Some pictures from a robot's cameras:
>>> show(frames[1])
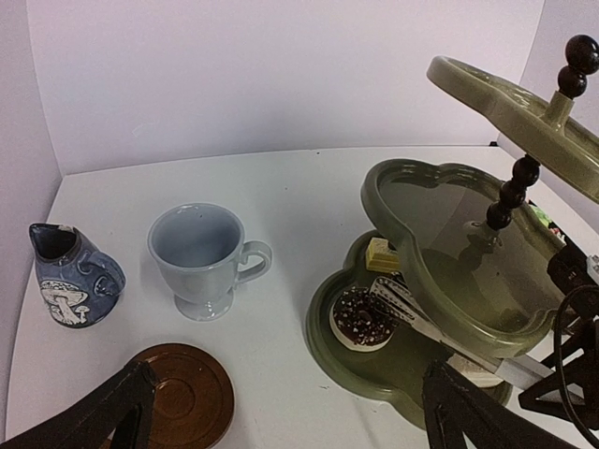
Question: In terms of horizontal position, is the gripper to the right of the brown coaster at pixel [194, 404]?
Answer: yep

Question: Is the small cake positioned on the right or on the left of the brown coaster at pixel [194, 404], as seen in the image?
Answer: right

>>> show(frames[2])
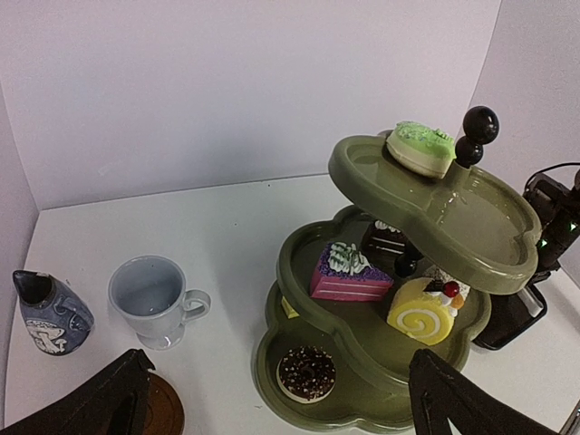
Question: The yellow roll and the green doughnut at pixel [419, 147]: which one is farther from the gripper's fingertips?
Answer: the green doughnut

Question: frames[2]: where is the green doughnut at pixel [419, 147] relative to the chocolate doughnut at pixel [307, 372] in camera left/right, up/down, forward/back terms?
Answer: 8.7 cm right, 23.1 cm up, 6.9 cm back

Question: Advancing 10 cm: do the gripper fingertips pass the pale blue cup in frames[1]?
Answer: nope

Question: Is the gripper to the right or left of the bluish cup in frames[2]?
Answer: right

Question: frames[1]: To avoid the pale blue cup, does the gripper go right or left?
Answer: right

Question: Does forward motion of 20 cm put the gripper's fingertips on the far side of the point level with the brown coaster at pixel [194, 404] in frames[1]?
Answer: yep

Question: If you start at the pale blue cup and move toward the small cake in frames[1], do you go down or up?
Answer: down

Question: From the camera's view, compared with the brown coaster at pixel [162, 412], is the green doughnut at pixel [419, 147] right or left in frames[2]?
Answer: right

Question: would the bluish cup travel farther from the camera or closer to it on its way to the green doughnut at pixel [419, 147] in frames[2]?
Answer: closer

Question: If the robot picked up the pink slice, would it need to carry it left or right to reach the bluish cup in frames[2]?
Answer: left

